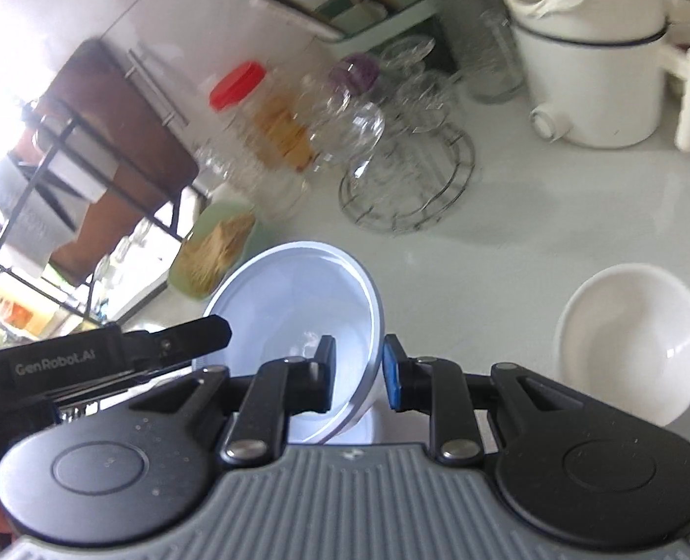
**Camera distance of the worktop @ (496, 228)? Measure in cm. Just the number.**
32.5

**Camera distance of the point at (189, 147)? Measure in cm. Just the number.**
49.5

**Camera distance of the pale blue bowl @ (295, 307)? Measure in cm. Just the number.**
19.9

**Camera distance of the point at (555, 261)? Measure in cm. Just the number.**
28.0

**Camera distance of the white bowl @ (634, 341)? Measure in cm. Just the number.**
21.5

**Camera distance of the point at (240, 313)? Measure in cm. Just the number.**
19.8

